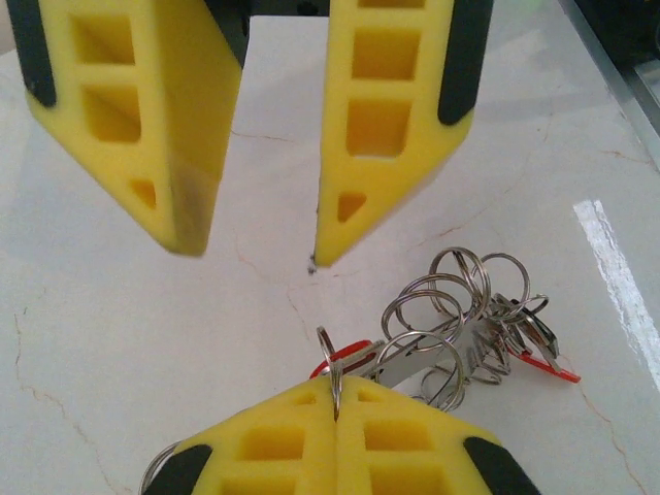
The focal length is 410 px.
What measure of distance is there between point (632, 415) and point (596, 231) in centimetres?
9.5

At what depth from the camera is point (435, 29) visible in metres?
0.07

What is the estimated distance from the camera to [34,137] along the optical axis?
454mm

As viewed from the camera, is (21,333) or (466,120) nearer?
(466,120)

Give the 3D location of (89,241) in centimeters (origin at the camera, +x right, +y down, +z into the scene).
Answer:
(-21.4, -0.5, 35.7)

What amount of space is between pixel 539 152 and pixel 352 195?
22.5 centimetres

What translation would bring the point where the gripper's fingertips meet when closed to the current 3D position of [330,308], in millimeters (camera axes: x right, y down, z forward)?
(-2, 4, 164)

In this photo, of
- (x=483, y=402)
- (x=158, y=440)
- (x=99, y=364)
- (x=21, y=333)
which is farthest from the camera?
(x=21, y=333)

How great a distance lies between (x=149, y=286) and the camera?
0.31 m

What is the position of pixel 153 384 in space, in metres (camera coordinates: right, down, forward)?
(-0.123, 0.095, 0.279)

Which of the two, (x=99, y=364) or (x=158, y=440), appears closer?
(x=158, y=440)

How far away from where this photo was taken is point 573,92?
0.26 meters

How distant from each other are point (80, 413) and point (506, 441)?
283 mm

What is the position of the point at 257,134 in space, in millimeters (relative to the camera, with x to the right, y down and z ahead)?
(-61, -94, 340)

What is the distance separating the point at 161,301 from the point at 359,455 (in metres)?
0.28

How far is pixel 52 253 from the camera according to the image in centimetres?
36.7

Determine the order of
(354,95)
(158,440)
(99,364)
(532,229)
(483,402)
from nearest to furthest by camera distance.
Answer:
(354,95)
(483,402)
(532,229)
(158,440)
(99,364)

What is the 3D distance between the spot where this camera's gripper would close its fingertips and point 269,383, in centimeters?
17.1

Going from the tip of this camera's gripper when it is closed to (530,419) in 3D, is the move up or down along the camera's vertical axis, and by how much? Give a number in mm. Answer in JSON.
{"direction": "down", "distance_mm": 51}

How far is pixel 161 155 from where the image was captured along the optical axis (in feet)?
0.25

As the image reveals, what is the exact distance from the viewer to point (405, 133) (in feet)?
0.24

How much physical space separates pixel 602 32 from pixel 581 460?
0.27m

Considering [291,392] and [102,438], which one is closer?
[291,392]

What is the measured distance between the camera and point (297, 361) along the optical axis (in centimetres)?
25.1

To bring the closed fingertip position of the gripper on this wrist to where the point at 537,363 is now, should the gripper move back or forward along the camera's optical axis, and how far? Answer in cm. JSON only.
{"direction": "forward", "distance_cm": 11.2}

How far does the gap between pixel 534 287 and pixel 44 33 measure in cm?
23.2

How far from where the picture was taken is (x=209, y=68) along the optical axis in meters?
0.10
